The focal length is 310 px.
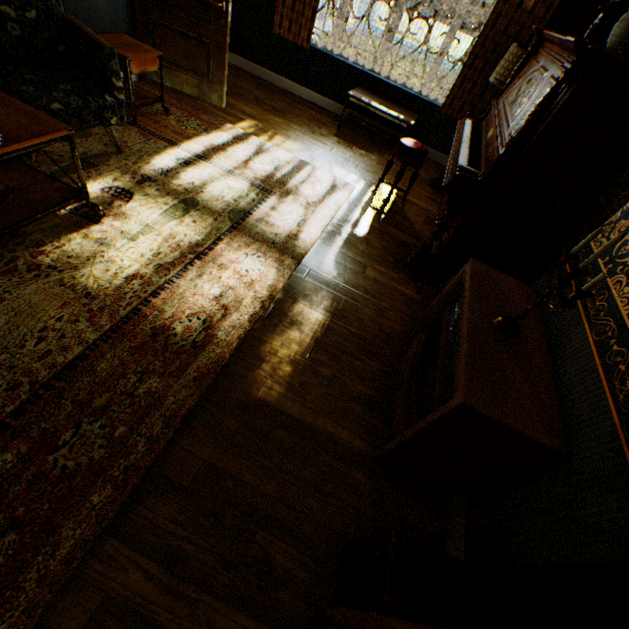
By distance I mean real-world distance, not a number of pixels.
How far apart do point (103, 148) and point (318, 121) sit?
3.59 meters

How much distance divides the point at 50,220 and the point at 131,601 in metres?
2.57

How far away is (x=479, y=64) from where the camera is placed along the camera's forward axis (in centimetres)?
473

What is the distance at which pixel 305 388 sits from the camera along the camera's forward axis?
2.21 m

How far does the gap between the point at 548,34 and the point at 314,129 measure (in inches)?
123

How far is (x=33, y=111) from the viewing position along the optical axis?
2059mm

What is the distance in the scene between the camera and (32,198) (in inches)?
88.1

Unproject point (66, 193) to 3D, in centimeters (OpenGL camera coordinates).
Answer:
(-186, 91, -236)

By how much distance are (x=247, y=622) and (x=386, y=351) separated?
186 centimetres

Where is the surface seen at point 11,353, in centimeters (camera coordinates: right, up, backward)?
(-173, -22, -179)

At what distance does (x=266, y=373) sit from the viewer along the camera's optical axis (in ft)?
7.20

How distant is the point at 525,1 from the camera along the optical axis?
4.17 meters

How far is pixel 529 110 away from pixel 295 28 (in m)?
4.57

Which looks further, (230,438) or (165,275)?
(165,275)

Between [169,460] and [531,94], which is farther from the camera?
[531,94]

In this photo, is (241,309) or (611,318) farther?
(241,309)

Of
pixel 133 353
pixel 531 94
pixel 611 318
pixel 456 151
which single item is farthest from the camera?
pixel 456 151

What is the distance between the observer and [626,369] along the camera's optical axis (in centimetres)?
133

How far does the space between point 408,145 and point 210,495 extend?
3981 mm

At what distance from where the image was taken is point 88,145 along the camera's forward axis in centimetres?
317

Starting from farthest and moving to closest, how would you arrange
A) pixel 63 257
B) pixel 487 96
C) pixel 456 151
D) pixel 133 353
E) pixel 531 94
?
pixel 487 96 > pixel 456 151 > pixel 531 94 > pixel 63 257 > pixel 133 353

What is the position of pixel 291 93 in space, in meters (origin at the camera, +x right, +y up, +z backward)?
(-0.44, 4.18, -5.95)

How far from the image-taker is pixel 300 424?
2.04m
